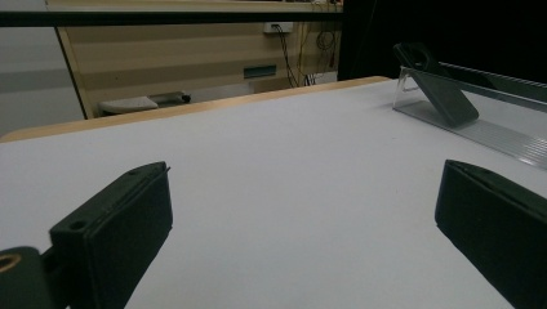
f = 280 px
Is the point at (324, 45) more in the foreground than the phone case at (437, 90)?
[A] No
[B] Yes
A
